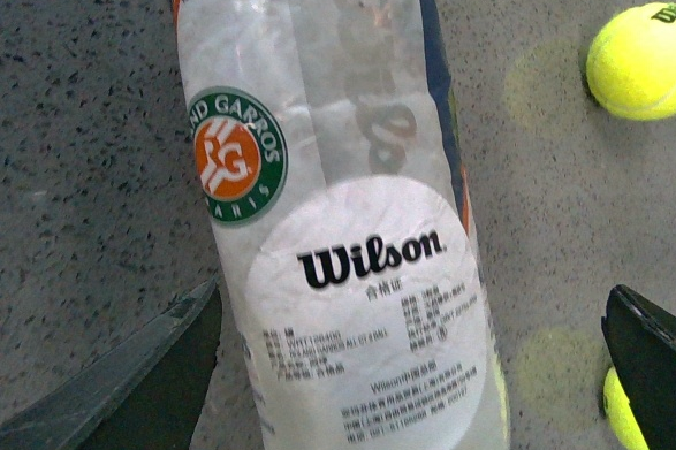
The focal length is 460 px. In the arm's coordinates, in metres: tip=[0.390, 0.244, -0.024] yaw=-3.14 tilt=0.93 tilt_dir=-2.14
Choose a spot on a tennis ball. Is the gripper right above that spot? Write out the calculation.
Tennis ball: at (651, 61)
Spot straight below the gripper: (404, 295)
Offset right in the image: about 0.185 m
Offset up in the image: about 0.124 m
Image right, in the arm's axes = (cos(yaw), sin(yaw)) = (cos(-3.14), sin(-3.14)) = (-1.000, -0.002)
Image up, in the arm's axes = (-sin(yaw), cos(yaw)) = (0.002, -1.000)
Move = offset right * image right + offset up * image up = 0.185 * (-1.000, -0.002) + 0.124 * (0.002, -1.000) = (-0.185, -0.124) m
Target = tip + move = (0.390, 0.244) + (-0.185, -0.124) = (0.205, 0.120) m
Distance to move = sqrt((-0.185)^2 + (-0.124)^2) = 0.223 m
Lined up (within 0.02 m)? 0.223 >= 0.02, so no
